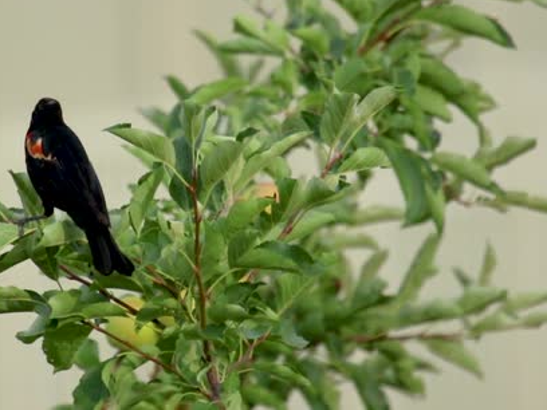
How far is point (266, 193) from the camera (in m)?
10.767
